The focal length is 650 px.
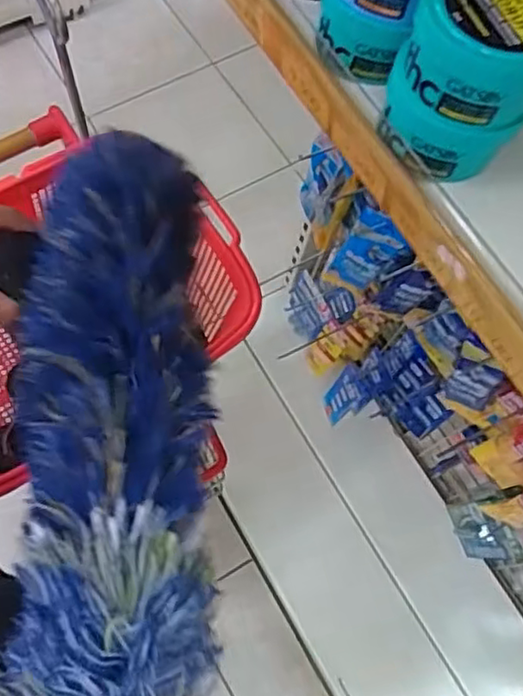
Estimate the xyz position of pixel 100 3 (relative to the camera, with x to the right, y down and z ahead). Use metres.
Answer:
(-0.521, -1.106, 2.064)

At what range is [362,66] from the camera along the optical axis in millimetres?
356

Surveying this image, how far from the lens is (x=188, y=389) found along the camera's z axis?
1.406ft

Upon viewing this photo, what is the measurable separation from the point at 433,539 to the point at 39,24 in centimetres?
176.3

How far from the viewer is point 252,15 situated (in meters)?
0.388

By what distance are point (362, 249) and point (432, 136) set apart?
62.7cm

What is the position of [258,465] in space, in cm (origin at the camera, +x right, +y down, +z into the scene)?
(-1.0, 23.4, 128.7)

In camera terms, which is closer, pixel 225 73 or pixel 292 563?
pixel 292 563

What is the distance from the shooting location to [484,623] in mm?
1311

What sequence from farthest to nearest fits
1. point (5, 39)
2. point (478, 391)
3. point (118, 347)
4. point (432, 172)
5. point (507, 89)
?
point (5, 39), point (478, 391), point (118, 347), point (432, 172), point (507, 89)

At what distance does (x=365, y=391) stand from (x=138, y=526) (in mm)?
890

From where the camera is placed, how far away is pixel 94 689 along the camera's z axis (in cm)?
34.7

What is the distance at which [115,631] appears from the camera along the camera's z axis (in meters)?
0.359

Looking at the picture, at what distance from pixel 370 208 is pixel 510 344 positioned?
581mm

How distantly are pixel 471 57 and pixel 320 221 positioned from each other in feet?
2.484

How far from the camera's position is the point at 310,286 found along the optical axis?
4.229 feet

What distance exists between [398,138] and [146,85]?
1.759 metres

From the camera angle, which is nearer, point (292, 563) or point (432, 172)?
point (432, 172)

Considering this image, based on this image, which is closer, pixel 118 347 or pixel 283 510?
pixel 118 347

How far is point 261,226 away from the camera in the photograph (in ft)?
6.144

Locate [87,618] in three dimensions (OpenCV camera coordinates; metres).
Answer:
(-0.099, 0.154, 0.360)

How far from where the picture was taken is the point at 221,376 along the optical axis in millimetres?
1303

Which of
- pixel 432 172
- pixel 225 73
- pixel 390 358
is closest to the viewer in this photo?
pixel 432 172
